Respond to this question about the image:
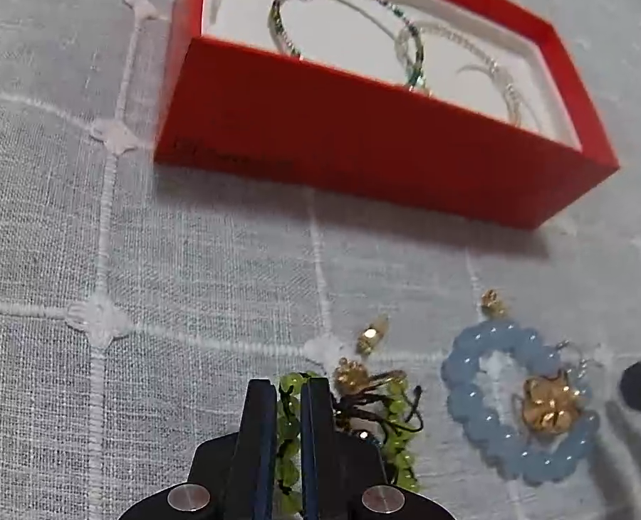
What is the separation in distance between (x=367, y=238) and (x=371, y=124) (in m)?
0.046

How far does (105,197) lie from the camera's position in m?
0.153

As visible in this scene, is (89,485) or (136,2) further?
(136,2)

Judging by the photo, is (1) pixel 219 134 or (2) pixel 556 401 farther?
(2) pixel 556 401

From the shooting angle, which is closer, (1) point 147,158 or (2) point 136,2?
(1) point 147,158

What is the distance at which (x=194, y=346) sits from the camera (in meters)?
0.144

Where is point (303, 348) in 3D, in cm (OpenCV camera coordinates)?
(-0.5, 2.7, 16.0)

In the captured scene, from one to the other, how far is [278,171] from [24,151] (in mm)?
87

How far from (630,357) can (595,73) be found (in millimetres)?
267

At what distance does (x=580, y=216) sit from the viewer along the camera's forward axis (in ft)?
0.860

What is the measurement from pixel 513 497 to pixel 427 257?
0.098m

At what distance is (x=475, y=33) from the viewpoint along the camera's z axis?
0.738 feet

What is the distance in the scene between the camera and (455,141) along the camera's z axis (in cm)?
17.4

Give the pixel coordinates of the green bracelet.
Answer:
(399, 437)

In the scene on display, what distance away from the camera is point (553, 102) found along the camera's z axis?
227mm

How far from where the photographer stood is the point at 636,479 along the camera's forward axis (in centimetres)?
19.4

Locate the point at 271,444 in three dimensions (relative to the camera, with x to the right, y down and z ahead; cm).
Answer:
(-0.9, 3.6, 9.8)

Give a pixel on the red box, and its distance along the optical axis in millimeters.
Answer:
[367, 143], 172 millimeters

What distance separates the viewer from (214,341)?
0.148 metres
